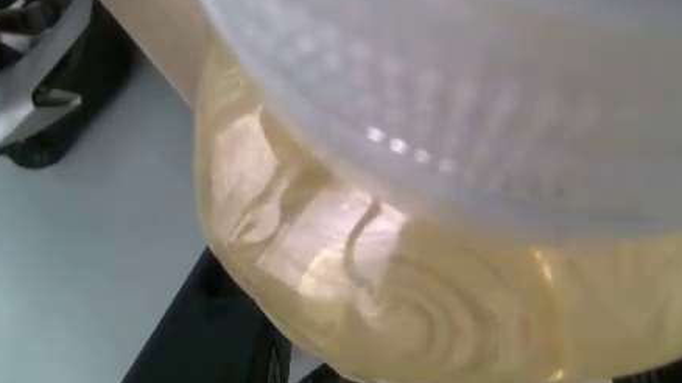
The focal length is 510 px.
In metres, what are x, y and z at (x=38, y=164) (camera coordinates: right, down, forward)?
(-0.843, -0.079, 1.496)

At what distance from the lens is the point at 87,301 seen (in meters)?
1.315

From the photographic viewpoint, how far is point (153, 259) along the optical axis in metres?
1.296

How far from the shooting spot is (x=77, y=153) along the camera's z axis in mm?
1500

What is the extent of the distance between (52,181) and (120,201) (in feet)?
0.858

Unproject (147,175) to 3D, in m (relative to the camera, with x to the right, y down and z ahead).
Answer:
(-0.506, -0.045, 1.387)

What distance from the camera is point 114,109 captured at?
59.34 inches

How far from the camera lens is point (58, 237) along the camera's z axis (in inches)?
55.71

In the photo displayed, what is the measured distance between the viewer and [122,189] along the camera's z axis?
55.06 inches

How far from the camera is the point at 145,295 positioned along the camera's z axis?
4.160 feet

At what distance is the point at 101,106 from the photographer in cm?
152.7

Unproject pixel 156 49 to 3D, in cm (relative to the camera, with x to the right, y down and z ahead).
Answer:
(-17.0, -13.3, 48.3)

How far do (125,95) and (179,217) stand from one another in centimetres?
45.1

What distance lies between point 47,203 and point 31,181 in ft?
0.344

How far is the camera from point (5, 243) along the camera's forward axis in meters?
1.473

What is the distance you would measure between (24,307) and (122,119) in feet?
1.793
